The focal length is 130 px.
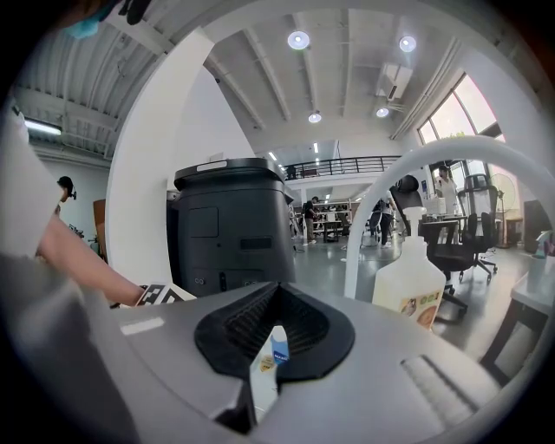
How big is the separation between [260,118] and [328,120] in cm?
293.6

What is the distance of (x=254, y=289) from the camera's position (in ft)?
0.30

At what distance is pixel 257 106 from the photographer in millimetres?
4319

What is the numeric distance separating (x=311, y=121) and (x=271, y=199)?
18.719 ft

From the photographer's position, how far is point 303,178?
559.1 centimetres

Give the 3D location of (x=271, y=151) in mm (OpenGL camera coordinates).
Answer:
(-426, 3202, -5931)

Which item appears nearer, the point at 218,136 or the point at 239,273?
the point at 239,273

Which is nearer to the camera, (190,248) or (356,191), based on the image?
(190,248)

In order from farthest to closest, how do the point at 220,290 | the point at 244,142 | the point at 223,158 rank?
the point at 244,142
the point at 223,158
the point at 220,290

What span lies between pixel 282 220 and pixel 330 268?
196.4 cm

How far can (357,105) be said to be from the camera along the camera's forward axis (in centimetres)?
373.6

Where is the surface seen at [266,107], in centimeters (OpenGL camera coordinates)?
(-57.7, 450.5, -444.2)

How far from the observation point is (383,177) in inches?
3.77

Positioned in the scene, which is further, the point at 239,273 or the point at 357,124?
the point at 357,124

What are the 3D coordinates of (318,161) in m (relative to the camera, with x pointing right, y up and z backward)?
(1.716, 2.515, -5.525)

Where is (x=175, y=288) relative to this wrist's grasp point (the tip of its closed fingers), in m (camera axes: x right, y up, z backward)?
(-0.157, -0.058, -0.050)

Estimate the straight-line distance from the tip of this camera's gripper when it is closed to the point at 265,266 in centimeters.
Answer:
40.3

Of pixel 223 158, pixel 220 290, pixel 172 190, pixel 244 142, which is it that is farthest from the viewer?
pixel 244 142

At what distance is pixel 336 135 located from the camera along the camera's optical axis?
477.7 centimetres

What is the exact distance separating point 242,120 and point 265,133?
1217 millimetres

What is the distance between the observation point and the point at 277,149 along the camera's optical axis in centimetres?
578.4

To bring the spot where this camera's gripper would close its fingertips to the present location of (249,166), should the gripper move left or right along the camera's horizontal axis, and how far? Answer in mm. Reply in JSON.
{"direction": "left", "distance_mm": 106}

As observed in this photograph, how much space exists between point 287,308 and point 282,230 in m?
0.44

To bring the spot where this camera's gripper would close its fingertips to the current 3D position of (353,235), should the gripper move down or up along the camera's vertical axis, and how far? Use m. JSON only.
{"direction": "up", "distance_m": 0.032}

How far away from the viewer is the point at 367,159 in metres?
4.66

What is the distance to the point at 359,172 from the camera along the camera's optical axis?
483.7 centimetres

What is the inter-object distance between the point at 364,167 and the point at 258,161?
591.4 cm
